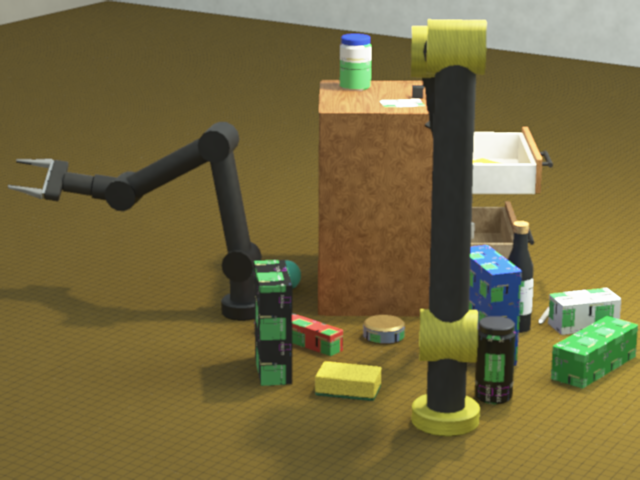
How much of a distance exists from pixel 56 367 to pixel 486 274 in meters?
0.87

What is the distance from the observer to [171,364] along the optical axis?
3109mm

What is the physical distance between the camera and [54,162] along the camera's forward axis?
3.42 m

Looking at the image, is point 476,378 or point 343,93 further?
point 343,93

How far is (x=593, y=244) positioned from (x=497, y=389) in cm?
99.8

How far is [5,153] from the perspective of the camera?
15.021 feet

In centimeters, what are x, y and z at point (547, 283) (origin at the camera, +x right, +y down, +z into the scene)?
(51.8, 9.9, 355.9)

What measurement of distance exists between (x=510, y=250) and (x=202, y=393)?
2.523 ft

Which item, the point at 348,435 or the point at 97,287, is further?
the point at 97,287

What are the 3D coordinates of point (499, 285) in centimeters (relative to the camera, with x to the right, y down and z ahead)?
(34.9, 8.8, 304.1)

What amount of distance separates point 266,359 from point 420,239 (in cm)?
49.8

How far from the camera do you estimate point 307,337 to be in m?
3.18

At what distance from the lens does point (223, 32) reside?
20.699ft

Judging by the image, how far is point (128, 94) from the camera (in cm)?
528.6

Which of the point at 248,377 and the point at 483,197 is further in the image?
the point at 483,197

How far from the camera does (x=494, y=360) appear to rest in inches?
114.25

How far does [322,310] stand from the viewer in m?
3.36
